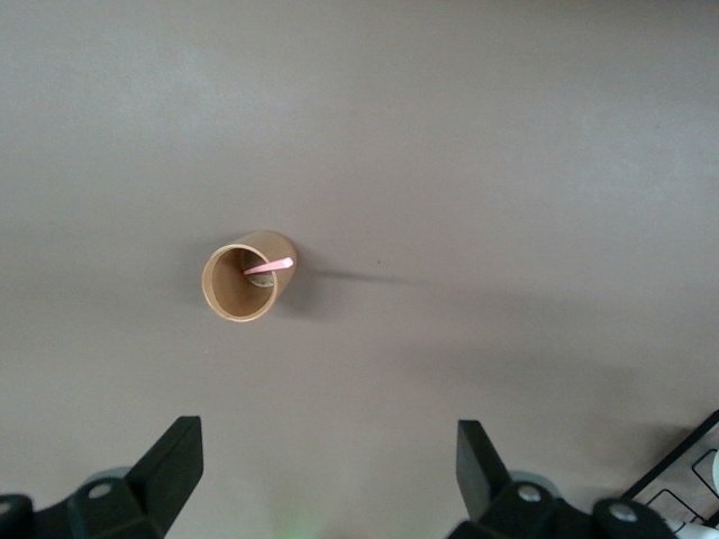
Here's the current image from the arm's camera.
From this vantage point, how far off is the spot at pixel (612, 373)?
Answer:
60.2 cm
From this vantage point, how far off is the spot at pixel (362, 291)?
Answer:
57.8 cm
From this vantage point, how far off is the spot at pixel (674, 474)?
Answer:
62.9 cm
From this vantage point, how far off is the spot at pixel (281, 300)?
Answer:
58.1 cm
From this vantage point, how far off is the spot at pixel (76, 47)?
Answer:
51.3 cm
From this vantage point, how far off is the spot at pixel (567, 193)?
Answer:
54.8 cm
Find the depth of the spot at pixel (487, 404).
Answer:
61.4 cm
